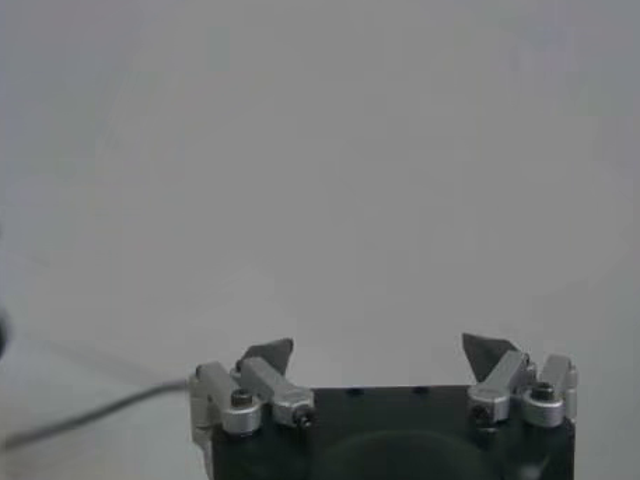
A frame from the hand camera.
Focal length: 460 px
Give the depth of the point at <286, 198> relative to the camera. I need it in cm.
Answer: 45 cm
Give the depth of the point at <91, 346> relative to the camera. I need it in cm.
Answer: 55 cm
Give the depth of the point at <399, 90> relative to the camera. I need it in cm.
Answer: 39 cm
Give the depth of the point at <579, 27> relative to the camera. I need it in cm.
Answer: 34 cm
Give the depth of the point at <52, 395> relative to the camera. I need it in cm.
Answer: 52 cm
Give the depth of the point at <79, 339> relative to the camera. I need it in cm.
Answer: 56 cm
